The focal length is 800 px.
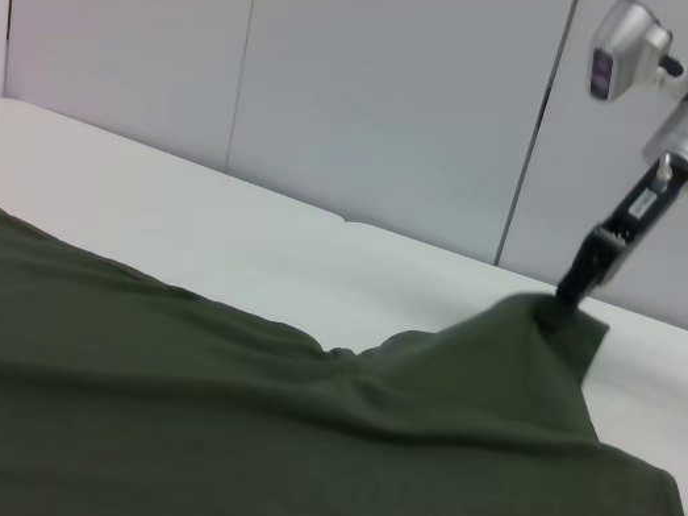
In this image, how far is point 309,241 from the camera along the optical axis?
0.849 m

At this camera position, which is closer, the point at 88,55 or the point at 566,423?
the point at 566,423

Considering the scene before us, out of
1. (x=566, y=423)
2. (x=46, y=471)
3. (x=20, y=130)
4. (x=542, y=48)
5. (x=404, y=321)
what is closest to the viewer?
(x=46, y=471)

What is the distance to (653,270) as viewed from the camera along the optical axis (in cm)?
83.8

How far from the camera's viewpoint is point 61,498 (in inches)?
14.92

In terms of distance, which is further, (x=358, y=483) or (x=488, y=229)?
(x=488, y=229)

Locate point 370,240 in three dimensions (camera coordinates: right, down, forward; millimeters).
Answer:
(30, -20, 902)

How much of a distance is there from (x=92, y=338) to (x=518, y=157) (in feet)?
1.693

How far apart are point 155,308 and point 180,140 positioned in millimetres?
501

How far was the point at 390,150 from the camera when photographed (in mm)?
930

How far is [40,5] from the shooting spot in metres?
1.096

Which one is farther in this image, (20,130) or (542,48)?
(20,130)

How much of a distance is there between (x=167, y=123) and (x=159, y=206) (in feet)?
0.797

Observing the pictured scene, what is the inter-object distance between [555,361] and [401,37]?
16.70 inches

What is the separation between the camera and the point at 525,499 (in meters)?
0.459

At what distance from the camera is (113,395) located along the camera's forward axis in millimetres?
472

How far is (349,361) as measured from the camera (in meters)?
0.565

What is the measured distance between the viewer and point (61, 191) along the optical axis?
2.697 feet

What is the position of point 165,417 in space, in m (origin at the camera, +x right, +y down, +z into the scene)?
(-0.104, 0.093, 0.461)

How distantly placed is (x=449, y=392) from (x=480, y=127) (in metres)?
0.401

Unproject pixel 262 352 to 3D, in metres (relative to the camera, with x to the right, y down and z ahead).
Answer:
(-0.058, 0.068, 0.571)

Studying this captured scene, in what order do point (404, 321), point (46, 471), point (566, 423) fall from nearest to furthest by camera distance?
point (46, 471) → point (566, 423) → point (404, 321)

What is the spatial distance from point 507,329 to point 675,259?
0.281 meters
